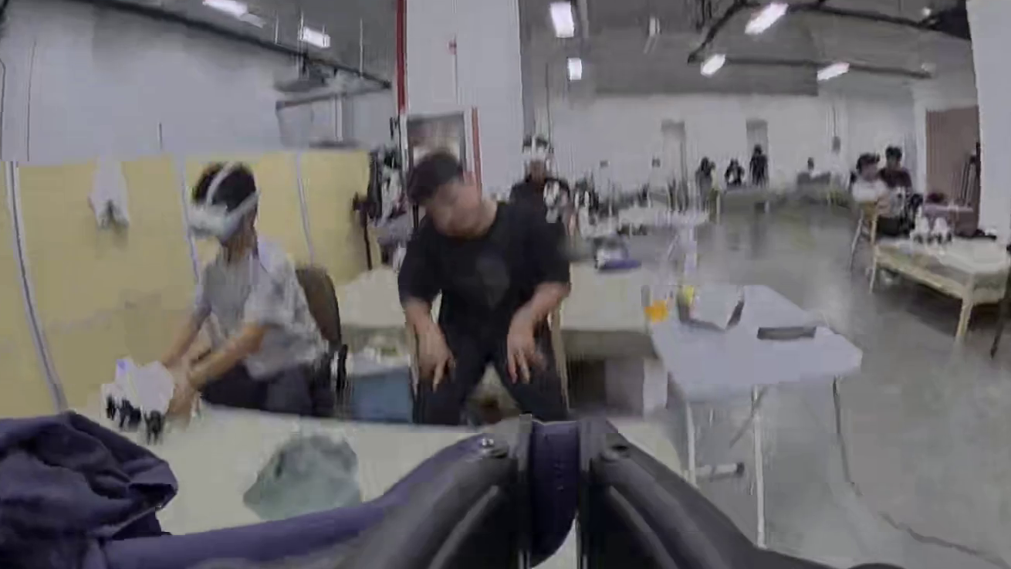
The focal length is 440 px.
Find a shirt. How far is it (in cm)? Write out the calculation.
Pixel: (487, 274)
Edge pixels: (399, 290), (565, 257)
Size in the image = √((565 − 399)² + (290 − 257)²) = 169 px
True size ≈ 57.7 cm
Distance = focal length × true size ÷ size in the image = 440 × 57.7 ÷ 169 = 150.2 cm
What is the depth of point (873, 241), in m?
3.440
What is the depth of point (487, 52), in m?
3.883
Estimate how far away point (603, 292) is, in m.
2.264
